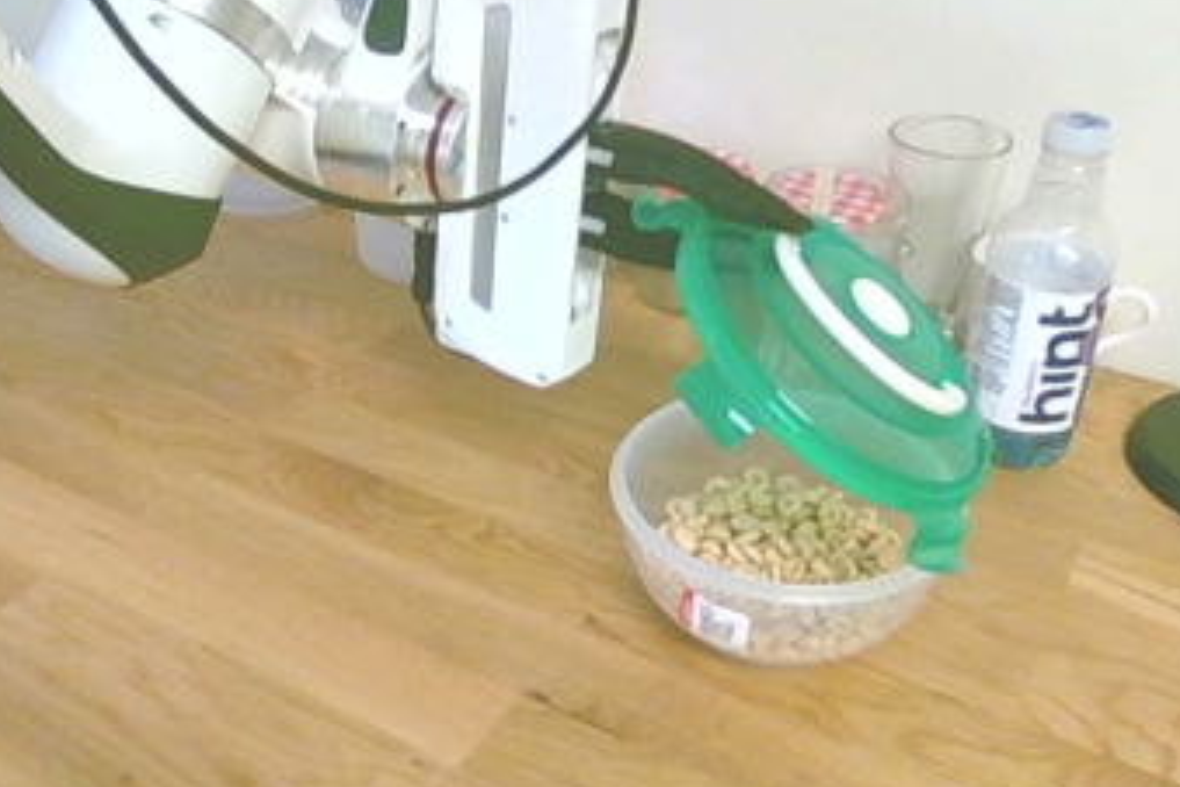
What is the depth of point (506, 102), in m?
0.591
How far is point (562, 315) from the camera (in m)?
0.620
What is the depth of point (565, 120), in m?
0.579
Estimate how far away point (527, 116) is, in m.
0.588
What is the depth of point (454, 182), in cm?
61.9
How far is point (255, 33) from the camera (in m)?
0.578
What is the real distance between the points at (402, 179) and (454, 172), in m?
0.024
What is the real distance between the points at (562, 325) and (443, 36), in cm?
13.9
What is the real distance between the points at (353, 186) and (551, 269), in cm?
10.0
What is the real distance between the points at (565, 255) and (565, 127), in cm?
6.0
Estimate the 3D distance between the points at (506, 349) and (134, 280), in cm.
17.1
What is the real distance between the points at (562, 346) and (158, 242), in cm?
18.6
